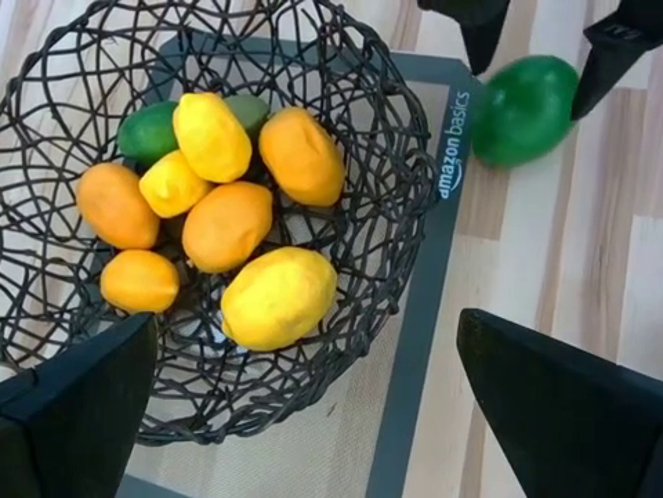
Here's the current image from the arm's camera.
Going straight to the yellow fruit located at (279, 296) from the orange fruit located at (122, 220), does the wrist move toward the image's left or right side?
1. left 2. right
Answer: 2
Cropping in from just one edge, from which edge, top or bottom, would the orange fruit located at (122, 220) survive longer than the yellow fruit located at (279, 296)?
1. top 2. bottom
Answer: 2
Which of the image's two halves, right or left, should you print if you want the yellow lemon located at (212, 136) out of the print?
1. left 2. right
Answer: 2
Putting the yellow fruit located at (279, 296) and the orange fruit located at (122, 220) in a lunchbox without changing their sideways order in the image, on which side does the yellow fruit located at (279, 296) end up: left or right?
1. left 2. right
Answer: 2
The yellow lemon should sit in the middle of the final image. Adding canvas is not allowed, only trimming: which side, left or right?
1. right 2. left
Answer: 1
